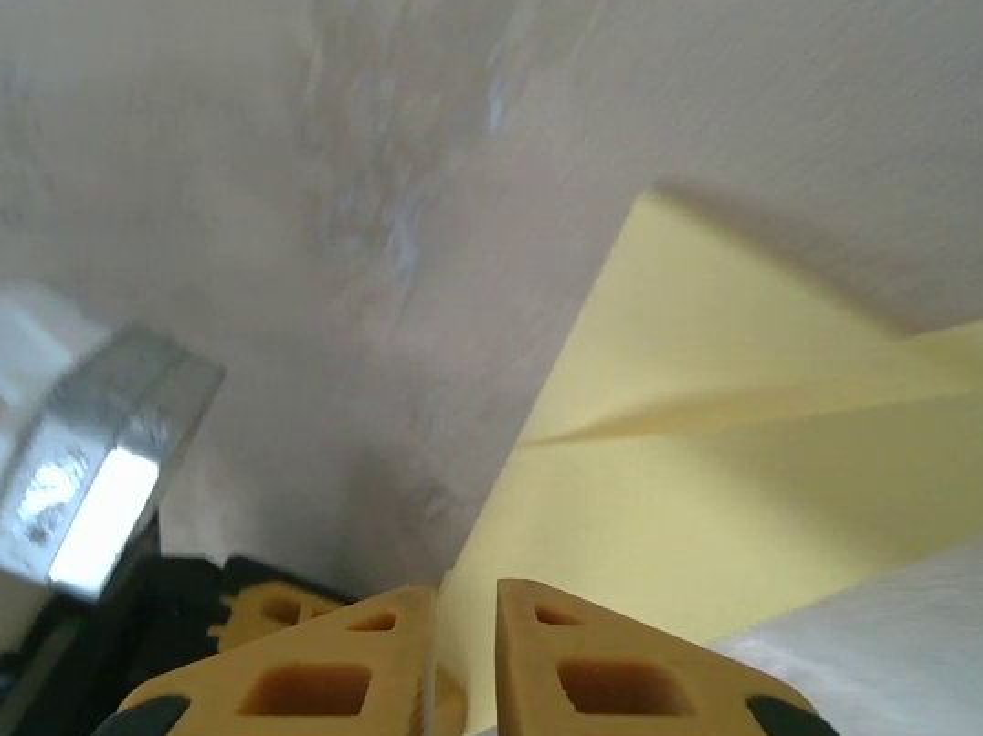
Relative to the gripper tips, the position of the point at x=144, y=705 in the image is lower.
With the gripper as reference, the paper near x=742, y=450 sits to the right.
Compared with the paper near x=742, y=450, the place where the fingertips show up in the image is lower.
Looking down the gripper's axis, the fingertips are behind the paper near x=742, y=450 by 1.6in.
